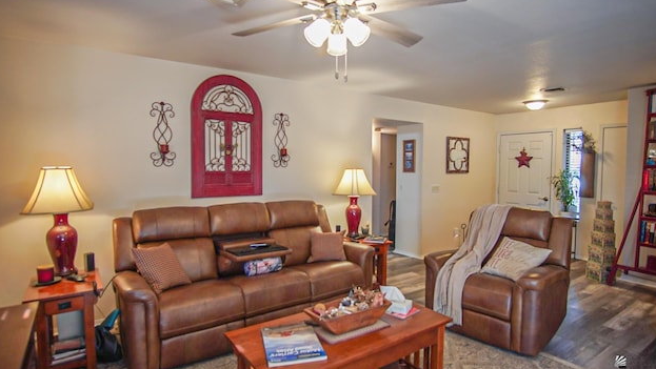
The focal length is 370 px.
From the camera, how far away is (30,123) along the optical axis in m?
2.84

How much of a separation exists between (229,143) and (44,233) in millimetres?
1675

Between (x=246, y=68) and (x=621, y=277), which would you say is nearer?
(x=246, y=68)

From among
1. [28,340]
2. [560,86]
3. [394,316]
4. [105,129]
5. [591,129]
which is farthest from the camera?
[591,129]

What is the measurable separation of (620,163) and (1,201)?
696 cm

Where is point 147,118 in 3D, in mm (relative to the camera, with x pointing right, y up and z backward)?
(-1610, 593, -3300)

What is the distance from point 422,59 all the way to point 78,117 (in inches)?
115

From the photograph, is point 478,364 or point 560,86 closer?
point 478,364

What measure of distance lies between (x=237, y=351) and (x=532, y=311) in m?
2.10

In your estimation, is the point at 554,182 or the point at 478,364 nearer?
the point at 478,364

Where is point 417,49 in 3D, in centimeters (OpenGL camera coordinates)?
(73, 109, -298)

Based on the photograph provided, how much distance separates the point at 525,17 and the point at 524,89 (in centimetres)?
241

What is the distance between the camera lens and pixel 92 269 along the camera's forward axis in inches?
110

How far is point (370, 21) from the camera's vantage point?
1.90 meters

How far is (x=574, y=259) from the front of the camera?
18.3 ft

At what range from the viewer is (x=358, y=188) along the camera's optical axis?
4279mm

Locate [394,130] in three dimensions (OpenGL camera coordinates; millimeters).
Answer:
(1210, 980, -6702)

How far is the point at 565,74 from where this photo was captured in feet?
12.1

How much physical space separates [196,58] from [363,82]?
1796mm

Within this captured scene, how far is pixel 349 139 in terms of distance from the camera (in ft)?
15.3

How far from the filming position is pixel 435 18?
2323mm

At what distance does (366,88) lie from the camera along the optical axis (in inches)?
177

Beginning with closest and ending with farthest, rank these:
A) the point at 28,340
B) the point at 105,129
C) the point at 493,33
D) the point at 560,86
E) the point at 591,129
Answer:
1. the point at 28,340
2. the point at 493,33
3. the point at 105,129
4. the point at 560,86
5. the point at 591,129
